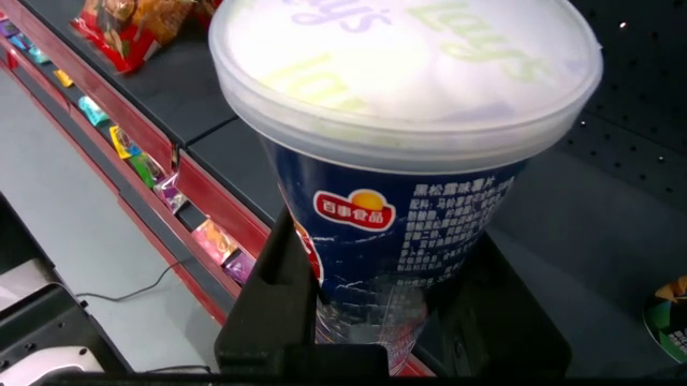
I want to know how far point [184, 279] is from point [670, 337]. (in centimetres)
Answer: 120.6 centimetres
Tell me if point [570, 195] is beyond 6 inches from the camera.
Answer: yes
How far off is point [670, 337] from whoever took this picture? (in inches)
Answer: 9.0 inches
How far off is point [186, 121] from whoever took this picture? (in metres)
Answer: 0.391 metres
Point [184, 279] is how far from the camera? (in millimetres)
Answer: 1167 millimetres
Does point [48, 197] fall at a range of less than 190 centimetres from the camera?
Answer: yes
